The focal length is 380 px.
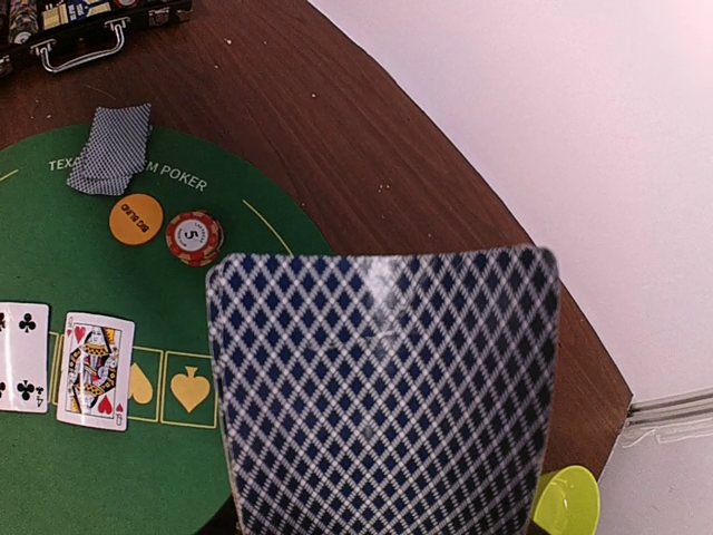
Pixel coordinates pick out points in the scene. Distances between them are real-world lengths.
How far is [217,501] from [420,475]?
25.2cm

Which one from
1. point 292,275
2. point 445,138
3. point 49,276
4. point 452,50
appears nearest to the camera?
point 292,275

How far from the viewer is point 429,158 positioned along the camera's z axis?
0.448m

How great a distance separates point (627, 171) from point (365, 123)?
311 millimetres

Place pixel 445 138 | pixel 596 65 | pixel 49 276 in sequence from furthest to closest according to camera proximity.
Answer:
1. pixel 445 138
2. pixel 596 65
3. pixel 49 276

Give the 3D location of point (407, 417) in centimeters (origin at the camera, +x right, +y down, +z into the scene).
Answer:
(0.7, 2.5, 5.8)

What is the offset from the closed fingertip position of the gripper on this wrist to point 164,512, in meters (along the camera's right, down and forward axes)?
(-0.147, 0.128, 0.119)

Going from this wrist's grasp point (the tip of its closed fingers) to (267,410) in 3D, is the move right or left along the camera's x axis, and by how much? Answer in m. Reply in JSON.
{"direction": "left", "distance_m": 0.017}

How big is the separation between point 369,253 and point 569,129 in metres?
0.269

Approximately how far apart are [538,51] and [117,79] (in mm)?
467

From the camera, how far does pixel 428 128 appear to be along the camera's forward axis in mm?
471

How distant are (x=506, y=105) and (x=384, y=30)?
7.87 inches

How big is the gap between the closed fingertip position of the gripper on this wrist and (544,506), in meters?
0.362

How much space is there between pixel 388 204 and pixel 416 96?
7.65 inches

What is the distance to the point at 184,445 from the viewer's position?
0.780ft

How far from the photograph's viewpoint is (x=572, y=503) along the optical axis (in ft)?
1.025

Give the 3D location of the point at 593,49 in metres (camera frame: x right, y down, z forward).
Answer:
(0.241, -0.223, 0.298)

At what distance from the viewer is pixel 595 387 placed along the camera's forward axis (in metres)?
0.424

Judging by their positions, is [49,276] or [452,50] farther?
[452,50]

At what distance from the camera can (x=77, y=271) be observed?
248 millimetres

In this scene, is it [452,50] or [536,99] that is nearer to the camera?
[536,99]

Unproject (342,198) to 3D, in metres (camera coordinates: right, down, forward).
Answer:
(-0.019, -0.065, 0.375)

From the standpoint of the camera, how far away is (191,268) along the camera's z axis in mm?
290

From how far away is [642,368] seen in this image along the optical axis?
431 mm

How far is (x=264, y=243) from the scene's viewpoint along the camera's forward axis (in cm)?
32.4

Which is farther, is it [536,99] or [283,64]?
[283,64]

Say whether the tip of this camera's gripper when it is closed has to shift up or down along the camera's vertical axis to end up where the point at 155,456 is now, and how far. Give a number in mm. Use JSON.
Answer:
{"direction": "down", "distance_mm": 87}
